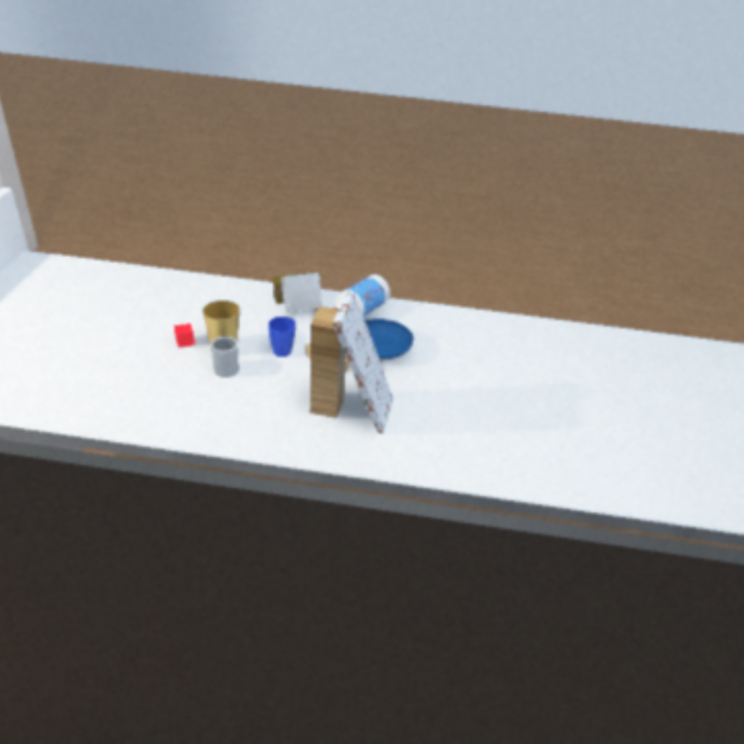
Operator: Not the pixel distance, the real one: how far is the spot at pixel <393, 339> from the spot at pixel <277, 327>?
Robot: 23.2 centimetres
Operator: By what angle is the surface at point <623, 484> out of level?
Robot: 0°
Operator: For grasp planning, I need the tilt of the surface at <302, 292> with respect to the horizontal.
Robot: 60°
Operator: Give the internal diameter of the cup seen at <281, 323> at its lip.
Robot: 5.1 centimetres
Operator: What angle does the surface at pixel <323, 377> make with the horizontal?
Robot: 90°
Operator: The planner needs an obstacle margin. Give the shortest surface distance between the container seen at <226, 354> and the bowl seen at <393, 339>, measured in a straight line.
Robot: 21.7 centimetres
